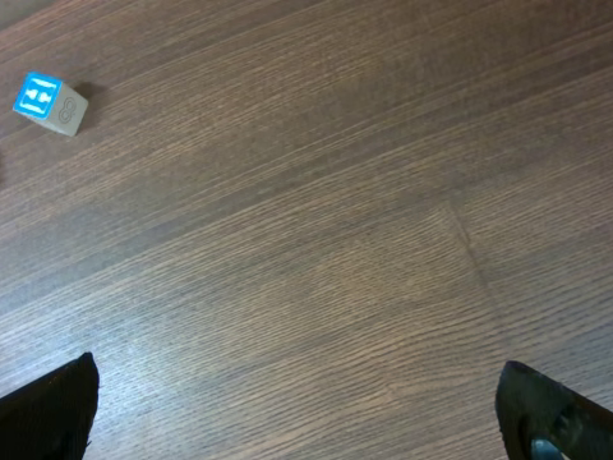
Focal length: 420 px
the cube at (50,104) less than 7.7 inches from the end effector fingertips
Nope
